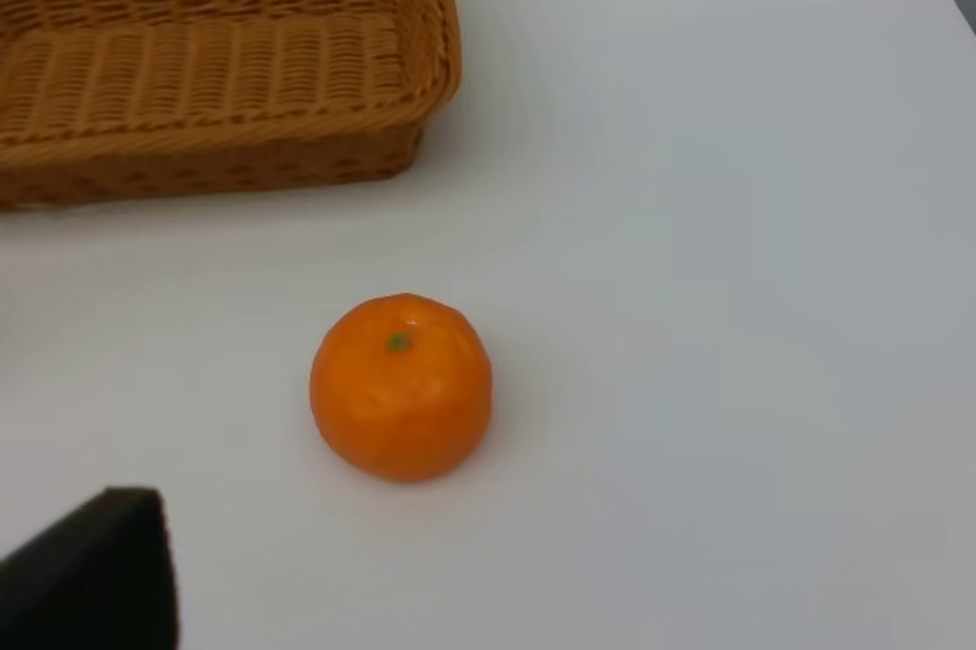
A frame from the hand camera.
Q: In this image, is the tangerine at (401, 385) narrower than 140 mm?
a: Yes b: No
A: a: Yes
